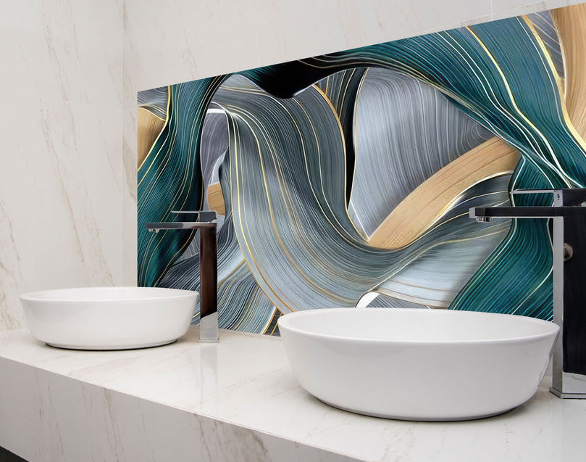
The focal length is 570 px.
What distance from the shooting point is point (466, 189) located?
1217mm

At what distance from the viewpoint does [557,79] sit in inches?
43.0

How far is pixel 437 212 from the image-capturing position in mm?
1263

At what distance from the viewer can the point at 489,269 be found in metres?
1.18

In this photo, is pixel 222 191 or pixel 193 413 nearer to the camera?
pixel 193 413

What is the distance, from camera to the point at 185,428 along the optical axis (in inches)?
36.9

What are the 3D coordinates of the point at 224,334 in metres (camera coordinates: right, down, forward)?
(-0.20, 0.30, 1.66)

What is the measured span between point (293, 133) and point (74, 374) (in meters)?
0.79

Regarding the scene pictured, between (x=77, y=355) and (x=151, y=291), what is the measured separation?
1.19 ft

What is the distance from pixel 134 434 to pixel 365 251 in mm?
654

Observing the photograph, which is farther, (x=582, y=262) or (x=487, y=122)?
(x=487, y=122)

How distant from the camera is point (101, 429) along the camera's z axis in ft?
3.59

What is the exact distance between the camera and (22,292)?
1.81 meters

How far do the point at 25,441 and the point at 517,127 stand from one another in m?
1.25

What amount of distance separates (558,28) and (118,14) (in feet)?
5.07

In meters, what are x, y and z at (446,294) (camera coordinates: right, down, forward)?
(0.34, 0.14, 1.25)

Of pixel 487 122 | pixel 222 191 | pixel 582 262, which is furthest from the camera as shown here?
pixel 222 191

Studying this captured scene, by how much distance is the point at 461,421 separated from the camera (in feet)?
2.77

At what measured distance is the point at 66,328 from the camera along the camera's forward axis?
1.40 meters

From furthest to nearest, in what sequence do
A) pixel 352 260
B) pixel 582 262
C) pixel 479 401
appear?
pixel 352 260
pixel 582 262
pixel 479 401

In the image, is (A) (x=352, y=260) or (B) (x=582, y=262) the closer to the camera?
(B) (x=582, y=262)

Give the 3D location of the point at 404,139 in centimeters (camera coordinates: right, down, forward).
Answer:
(26, -21, 132)

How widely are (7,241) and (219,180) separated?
2.22 ft
